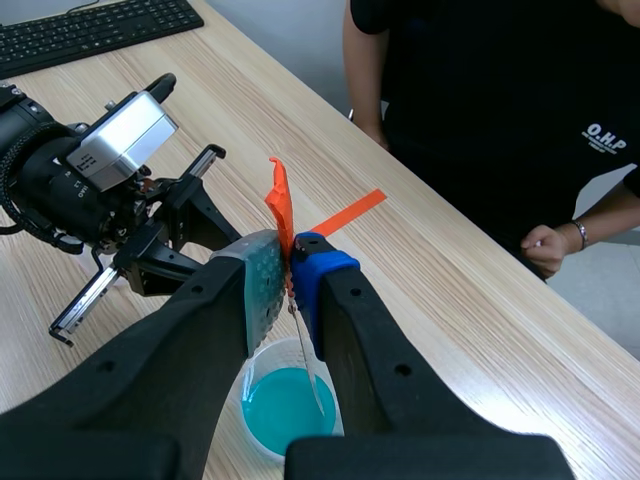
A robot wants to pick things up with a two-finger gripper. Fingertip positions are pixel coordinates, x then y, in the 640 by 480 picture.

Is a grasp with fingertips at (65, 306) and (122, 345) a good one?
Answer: Yes

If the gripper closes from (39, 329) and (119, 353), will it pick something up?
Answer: Yes

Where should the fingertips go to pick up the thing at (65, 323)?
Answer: [[62, 305], [132, 337]]

